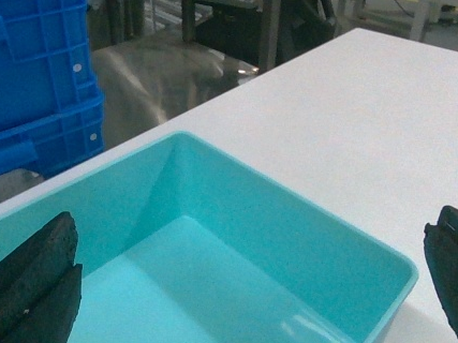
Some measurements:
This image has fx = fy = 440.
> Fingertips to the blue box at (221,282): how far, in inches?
12.0
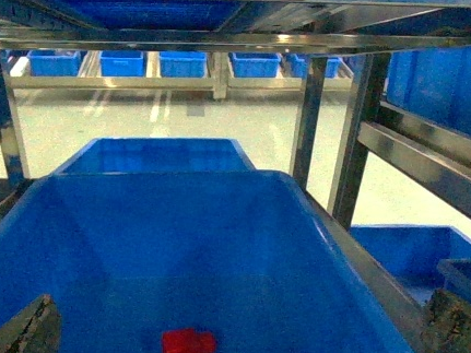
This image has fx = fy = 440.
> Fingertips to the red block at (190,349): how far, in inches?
15.9
